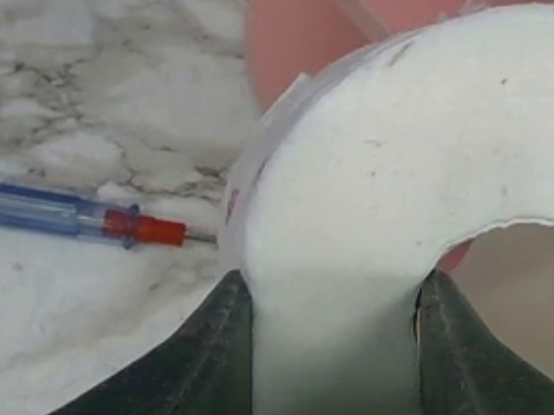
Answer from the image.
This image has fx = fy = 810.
Which is closer to where the photo was taken from, the point at (542, 89) or the point at (209, 277)?
the point at (542, 89)

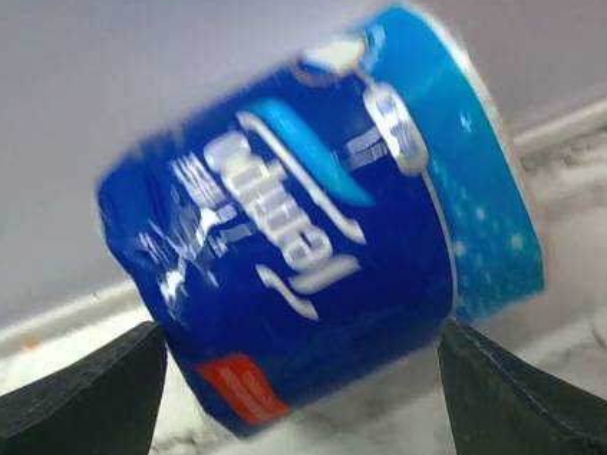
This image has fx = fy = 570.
Which is closer to where the photo was taken from, the point at (340, 434) or the point at (474, 157)?
the point at (474, 157)

